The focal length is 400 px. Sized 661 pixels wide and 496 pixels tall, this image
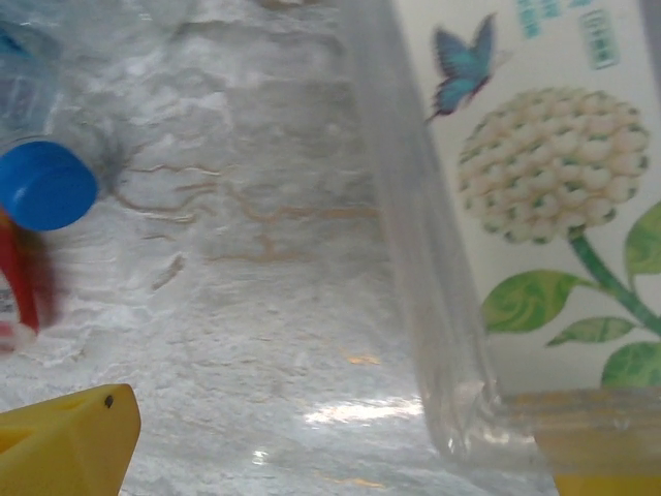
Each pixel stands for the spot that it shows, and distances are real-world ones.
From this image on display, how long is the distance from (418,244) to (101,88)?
15.6cm

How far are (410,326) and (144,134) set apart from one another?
0.134m

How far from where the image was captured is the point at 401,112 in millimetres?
125

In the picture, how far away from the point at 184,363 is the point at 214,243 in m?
0.057

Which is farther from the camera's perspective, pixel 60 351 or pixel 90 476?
pixel 60 351

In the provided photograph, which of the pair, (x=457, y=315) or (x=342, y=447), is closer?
(x=457, y=315)

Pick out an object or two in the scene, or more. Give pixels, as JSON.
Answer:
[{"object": "clear flower-labelled bottle", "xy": [537, 186]}]

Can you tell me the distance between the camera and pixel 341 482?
0.149 metres

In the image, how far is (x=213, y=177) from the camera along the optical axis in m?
0.158

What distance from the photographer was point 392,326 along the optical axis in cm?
13.4

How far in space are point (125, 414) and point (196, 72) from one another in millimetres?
124

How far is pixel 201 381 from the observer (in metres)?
0.172

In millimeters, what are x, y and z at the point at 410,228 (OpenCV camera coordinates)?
(25, -6, 128)

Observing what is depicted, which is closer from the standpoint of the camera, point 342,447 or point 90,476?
point 90,476

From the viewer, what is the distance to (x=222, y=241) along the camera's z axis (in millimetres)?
159

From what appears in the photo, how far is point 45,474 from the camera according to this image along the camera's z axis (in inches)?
2.61

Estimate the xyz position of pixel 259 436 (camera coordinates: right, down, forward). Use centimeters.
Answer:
(-2.9, 7.6, 16.2)

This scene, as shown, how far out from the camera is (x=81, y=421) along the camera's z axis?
0.075m
